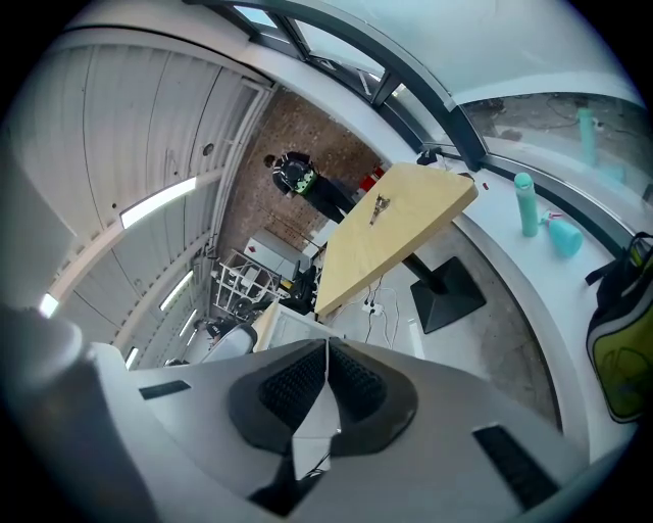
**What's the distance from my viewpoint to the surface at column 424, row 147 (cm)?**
Approximately 122.0 cm.

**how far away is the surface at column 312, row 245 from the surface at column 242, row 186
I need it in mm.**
~2188 mm

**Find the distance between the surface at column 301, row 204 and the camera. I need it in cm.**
It's 320.0 cm away.

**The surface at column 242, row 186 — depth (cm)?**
The surface at column 242, row 186 sits about 302.2 cm away.

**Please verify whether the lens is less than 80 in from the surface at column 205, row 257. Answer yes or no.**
No

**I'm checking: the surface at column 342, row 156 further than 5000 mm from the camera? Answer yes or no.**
No

